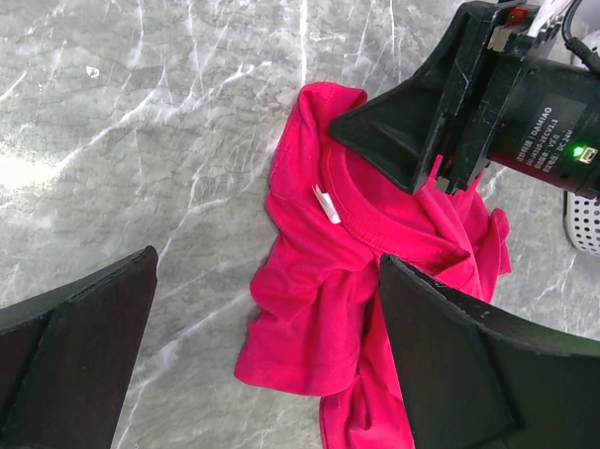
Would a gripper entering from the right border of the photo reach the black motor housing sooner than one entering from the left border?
yes
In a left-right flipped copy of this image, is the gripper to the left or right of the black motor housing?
right
